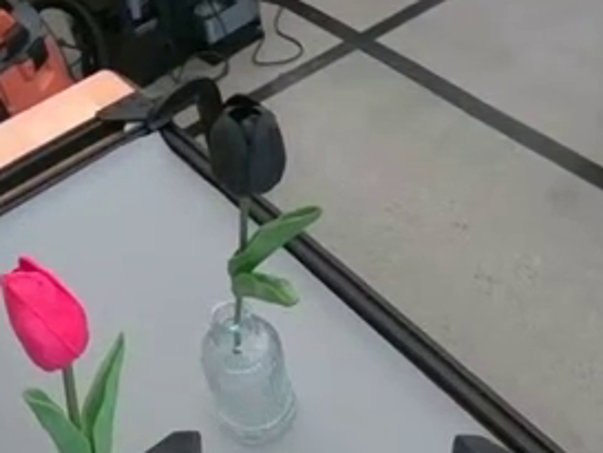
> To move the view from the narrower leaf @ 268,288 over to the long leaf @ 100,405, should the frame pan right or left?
left
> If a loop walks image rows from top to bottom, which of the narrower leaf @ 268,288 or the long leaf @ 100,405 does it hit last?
the long leaf
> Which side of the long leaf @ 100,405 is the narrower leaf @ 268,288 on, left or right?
right
